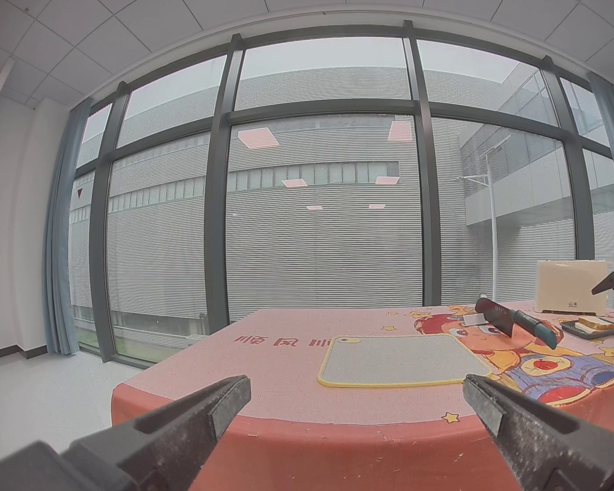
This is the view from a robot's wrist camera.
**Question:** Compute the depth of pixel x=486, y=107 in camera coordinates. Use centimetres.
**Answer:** The depth of pixel x=486, y=107 is 129.9 centimetres.

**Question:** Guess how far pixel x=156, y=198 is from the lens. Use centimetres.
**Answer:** Measured from the camera, pixel x=156, y=198 is 181.5 centimetres away.

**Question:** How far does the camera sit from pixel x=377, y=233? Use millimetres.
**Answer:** Relative to the camera, pixel x=377, y=233 sits at a depth of 1491 millimetres.

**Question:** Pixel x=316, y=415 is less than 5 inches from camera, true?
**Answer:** No.

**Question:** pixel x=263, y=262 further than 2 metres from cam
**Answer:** No.

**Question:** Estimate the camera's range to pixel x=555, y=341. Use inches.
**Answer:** In this image, the depth of pixel x=555, y=341 is roughly 8.6 inches.

